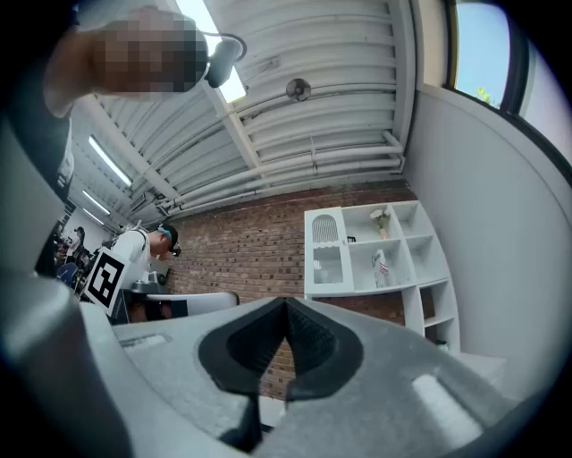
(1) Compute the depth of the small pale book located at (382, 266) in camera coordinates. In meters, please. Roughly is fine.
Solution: The camera is separated from the small pale book located at (382, 266) by 0.8m.
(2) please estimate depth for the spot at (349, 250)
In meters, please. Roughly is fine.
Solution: From the lens, the spot at (349, 250) is about 1.0m away.
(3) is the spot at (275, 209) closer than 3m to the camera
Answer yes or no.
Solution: yes
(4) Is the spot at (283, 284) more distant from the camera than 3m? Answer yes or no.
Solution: no
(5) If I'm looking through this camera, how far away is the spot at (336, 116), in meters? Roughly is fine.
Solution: The spot at (336, 116) appears at a camera distance of 1.4m.
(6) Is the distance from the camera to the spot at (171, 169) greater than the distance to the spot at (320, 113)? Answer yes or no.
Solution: yes
